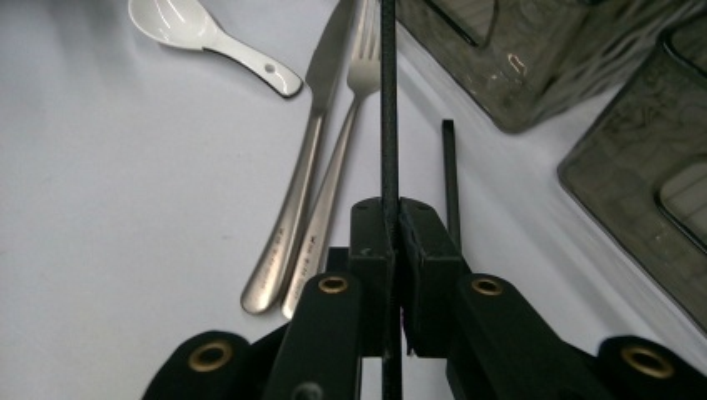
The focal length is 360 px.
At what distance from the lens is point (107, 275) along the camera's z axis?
169 millimetres

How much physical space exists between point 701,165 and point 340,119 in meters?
0.151

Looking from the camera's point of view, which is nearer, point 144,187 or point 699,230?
point 699,230

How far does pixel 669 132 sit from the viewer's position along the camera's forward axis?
0.120 m

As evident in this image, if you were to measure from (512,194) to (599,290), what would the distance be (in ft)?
0.177

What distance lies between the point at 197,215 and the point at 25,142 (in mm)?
128

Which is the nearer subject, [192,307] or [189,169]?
[192,307]

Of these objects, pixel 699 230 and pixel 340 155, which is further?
pixel 340 155

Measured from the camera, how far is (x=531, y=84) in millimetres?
163

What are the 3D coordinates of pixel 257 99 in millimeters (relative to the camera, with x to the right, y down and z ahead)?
(-57, -60, 216)

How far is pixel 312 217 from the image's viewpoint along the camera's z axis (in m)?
0.174

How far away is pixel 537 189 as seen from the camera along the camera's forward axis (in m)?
0.175

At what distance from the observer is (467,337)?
2.48 inches

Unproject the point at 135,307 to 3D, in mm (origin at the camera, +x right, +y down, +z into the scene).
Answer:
(-97, 48, 161)

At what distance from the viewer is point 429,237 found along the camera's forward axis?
80 millimetres

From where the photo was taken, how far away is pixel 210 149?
0.201 meters

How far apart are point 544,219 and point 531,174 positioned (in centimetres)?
2.5
